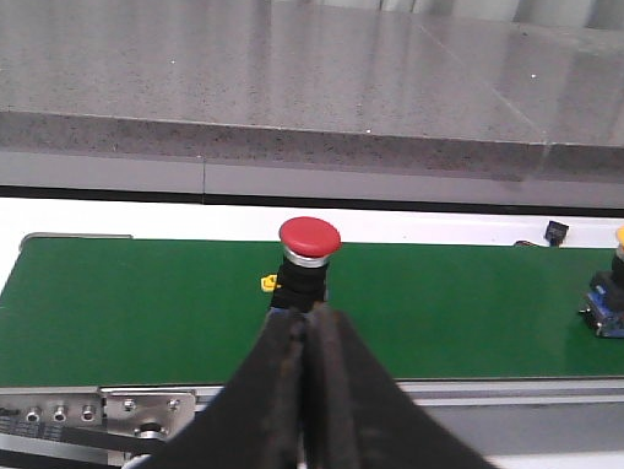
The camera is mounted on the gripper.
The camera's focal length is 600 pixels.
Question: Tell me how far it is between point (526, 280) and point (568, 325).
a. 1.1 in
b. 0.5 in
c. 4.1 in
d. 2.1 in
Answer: d

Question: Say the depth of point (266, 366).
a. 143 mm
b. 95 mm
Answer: b

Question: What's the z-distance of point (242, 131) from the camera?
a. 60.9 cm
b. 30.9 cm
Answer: a

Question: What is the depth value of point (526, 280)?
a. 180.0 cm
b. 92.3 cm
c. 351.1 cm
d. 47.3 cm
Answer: d

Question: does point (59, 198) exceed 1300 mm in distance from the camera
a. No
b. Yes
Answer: a

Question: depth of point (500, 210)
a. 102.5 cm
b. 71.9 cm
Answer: b

